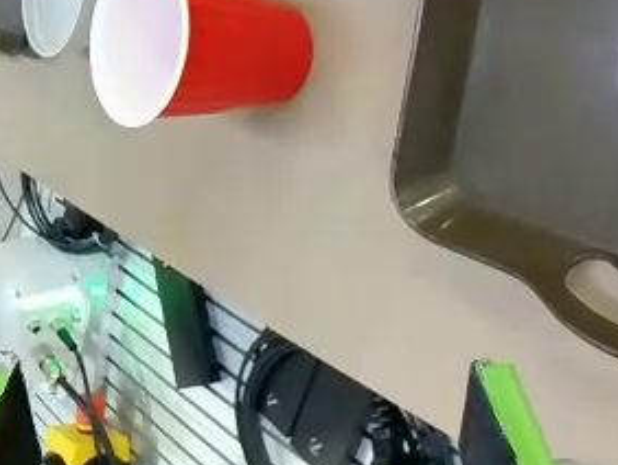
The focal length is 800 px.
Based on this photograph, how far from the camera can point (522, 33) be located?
36.4 cm

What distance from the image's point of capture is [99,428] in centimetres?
90.5

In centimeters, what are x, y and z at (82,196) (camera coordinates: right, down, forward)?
(-20.0, -3.1, 68.5)

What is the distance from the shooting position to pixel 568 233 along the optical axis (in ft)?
1.169

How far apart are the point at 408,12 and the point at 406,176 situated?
0.092 metres

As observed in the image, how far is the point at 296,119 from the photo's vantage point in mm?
483

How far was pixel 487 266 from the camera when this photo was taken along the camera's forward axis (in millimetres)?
395

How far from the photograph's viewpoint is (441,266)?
1.358ft

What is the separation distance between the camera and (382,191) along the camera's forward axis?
0.439m

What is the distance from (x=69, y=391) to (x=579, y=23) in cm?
76.9

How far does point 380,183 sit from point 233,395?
407 millimetres

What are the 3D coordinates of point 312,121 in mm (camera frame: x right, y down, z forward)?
(2, -66, 473)

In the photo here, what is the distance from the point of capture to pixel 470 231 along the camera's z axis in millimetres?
380

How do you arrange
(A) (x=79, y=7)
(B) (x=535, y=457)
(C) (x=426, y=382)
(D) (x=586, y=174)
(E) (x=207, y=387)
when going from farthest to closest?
(E) (x=207, y=387) > (A) (x=79, y=7) > (C) (x=426, y=382) > (D) (x=586, y=174) > (B) (x=535, y=457)

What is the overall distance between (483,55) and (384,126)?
0.245 feet

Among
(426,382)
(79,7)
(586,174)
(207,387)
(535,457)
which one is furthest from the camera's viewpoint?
(207,387)

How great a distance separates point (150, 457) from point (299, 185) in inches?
21.07

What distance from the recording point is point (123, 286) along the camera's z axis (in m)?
0.908

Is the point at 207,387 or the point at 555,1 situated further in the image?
the point at 207,387

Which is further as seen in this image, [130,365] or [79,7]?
[130,365]

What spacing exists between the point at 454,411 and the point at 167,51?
0.869 ft

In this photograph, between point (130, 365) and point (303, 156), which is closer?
point (303, 156)

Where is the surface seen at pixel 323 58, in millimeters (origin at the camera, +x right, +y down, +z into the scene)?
(9, -103, 463)
